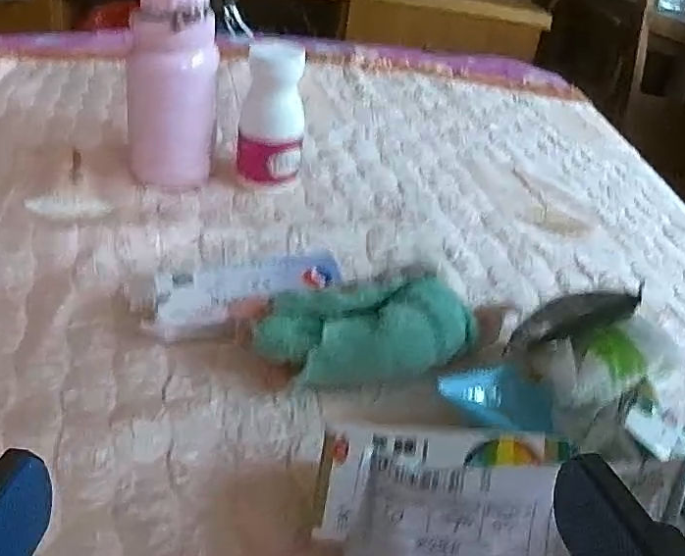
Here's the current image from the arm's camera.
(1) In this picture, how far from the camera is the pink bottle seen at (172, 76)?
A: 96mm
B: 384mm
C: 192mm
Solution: B: 384mm
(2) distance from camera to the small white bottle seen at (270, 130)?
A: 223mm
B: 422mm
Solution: B: 422mm
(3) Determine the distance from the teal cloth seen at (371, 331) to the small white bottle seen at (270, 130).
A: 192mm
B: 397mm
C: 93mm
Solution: A: 192mm
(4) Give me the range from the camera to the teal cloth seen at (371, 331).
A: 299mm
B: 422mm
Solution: A: 299mm
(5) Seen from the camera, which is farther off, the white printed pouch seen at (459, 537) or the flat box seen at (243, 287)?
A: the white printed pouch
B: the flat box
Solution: B: the flat box
